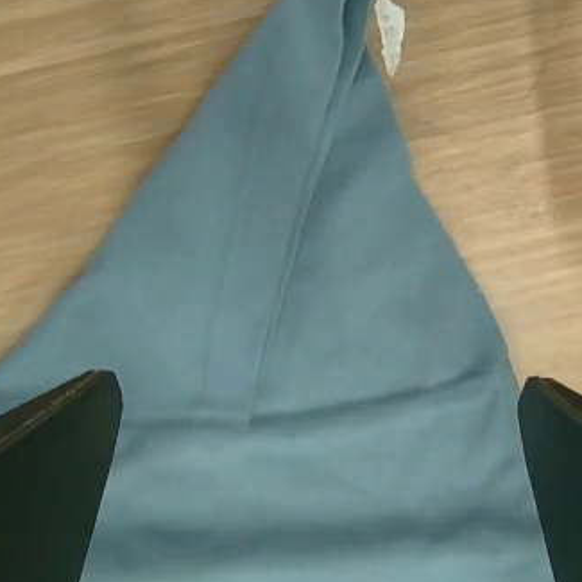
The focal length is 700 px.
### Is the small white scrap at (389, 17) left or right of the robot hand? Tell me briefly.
Should be right.

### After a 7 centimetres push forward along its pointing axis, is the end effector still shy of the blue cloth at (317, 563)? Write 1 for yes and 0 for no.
0

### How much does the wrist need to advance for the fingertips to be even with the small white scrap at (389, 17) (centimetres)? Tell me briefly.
Still 16.1 centimetres.

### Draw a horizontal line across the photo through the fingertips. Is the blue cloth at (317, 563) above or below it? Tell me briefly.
The blue cloth at (317, 563) appears below the fingertips in the photo.

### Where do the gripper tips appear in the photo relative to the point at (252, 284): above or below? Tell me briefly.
The gripper tips appear below the point at (252, 284) in the photo.

